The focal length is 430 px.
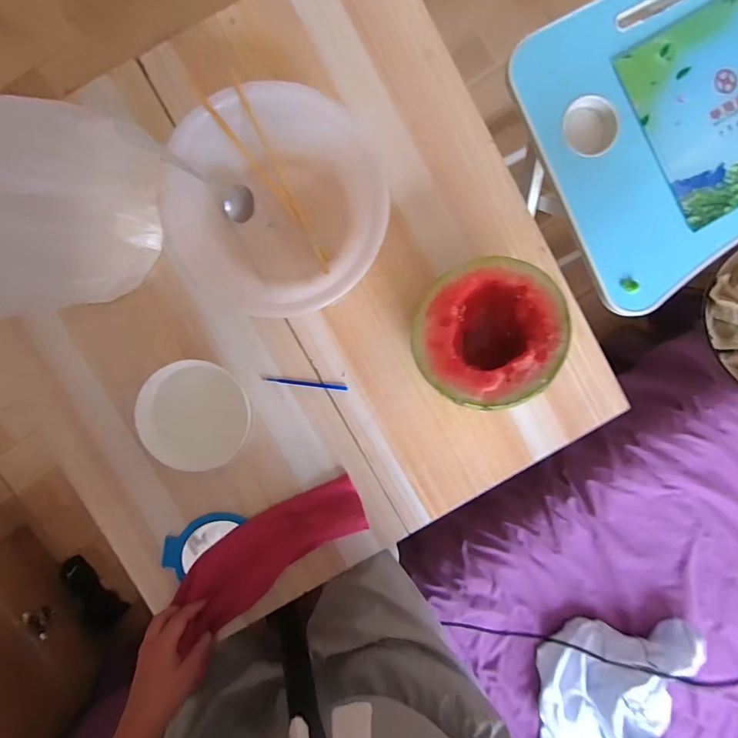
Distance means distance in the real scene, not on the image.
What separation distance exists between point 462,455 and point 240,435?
28.6cm

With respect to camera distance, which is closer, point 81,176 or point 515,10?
point 81,176

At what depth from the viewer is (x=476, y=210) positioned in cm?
55.5

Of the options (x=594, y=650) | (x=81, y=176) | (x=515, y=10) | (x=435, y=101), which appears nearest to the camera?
(x=81, y=176)

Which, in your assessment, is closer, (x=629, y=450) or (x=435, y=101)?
(x=435, y=101)

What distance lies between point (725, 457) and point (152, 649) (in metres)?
0.828

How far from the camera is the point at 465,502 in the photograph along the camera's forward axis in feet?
1.902

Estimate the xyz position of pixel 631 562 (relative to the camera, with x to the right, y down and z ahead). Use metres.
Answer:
(0.406, 0.301, 0.656)

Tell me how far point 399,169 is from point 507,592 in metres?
0.633

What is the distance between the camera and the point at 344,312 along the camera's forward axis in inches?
21.72

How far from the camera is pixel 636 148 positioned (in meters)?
0.565

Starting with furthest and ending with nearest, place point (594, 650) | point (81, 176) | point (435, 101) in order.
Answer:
1. point (594, 650)
2. point (435, 101)
3. point (81, 176)

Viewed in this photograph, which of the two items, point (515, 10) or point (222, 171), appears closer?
point (222, 171)

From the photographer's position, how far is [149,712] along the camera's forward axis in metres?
0.443

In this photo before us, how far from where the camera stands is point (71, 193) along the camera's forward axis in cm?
50.1

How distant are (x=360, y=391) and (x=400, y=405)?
5.6 cm

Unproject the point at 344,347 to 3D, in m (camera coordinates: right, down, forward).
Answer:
(-0.032, -0.028, 0.558)

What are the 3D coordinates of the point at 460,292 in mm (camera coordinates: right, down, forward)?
(102, -85, 476)

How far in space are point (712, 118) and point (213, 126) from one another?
0.633 metres

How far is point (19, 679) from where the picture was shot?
955 millimetres

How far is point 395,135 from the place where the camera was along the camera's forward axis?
0.535 meters

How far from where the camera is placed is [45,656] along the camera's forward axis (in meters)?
1.007

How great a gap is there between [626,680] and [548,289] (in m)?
0.582
